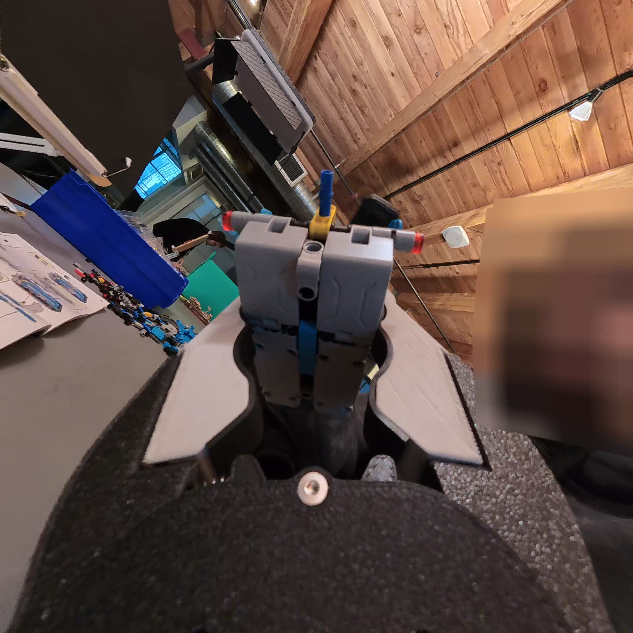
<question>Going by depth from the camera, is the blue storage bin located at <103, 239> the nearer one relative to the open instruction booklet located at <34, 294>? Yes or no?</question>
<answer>no</answer>
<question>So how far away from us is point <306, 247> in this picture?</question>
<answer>4 in</answer>
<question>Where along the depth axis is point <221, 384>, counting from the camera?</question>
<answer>3 in</answer>
